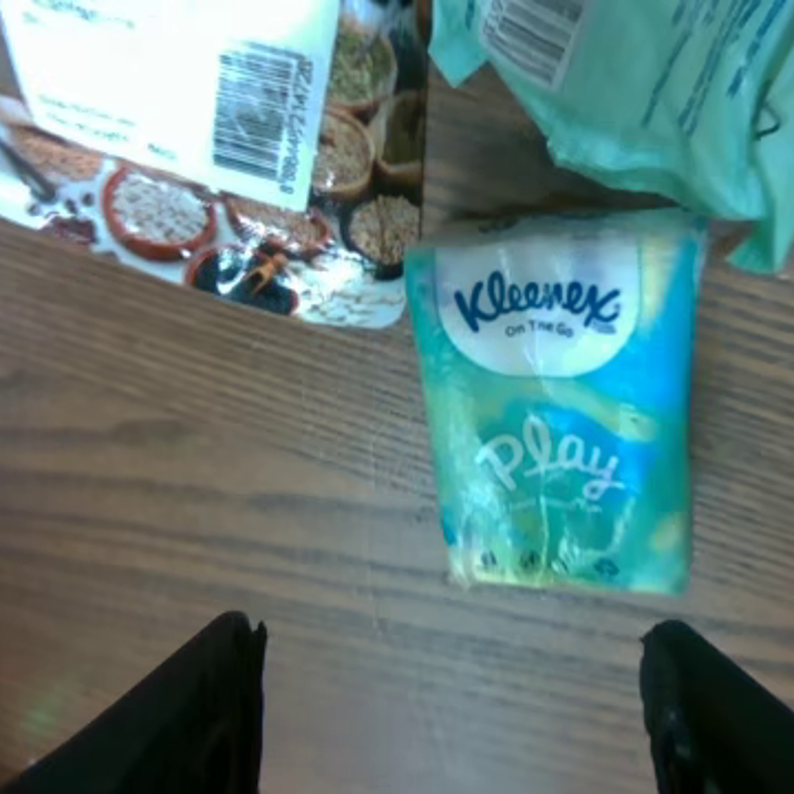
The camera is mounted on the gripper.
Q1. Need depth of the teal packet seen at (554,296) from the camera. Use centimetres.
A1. Roughly 12.5 cm.

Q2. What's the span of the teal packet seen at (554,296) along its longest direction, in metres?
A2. Around 0.073 m, longest side.

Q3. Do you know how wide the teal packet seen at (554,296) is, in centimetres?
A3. Around 4.9 cm across.

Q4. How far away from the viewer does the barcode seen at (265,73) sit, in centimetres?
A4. Maybe 11.9 cm.

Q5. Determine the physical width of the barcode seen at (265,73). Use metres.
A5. Approximately 0.014 m.

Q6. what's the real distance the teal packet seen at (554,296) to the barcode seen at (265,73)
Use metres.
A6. Best guess: 0.061 m.

